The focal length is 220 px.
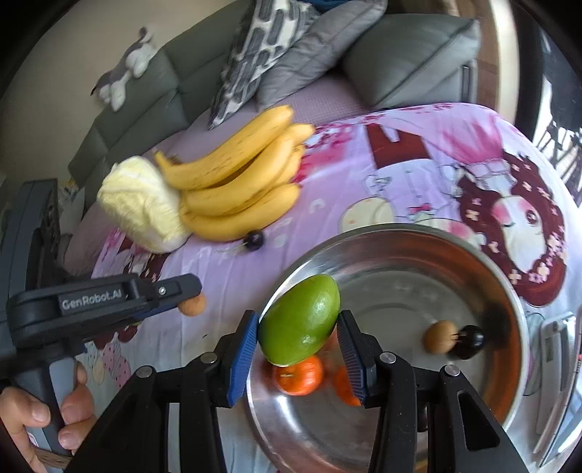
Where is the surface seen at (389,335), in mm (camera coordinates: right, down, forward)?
(78, 65, 165)

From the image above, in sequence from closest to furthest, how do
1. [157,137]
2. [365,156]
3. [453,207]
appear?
[453,207] < [365,156] < [157,137]

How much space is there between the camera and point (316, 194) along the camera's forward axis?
265 millimetres

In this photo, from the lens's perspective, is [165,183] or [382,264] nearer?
[382,264]

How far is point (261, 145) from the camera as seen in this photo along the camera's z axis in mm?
229

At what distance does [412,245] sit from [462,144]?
19.3cm

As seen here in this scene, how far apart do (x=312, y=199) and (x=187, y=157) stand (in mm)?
435

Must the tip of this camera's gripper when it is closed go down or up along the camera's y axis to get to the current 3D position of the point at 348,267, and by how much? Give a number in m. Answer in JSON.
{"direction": "up", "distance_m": 0.026}

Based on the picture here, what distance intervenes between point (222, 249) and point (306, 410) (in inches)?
8.50

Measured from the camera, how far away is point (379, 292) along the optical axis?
184mm

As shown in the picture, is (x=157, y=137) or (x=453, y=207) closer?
(x=453, y=207)

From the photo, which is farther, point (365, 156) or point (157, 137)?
point (157, 137)

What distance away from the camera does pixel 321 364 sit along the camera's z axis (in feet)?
0.528

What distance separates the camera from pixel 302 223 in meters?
0.249

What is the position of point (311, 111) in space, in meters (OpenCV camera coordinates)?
(0.033, -0.288, 0.378)

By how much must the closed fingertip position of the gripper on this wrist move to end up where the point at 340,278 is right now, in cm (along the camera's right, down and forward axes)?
(4.0, -1.6, 6.9)

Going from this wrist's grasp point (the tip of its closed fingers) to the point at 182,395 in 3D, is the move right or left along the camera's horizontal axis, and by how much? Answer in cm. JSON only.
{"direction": "left", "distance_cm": 3.6}

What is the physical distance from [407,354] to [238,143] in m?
0.265

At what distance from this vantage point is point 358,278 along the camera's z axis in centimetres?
19.5

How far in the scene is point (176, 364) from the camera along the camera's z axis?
22.8 centimetres

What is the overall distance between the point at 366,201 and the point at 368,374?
197mm

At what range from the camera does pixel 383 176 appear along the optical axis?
23.7cm

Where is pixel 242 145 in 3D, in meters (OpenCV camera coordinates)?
(-0.058, -0.123, 0.221)

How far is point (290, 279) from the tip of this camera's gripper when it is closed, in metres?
0.065

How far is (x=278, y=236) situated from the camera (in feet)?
0.838

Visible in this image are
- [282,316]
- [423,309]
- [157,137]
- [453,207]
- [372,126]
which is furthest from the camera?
[157,137]
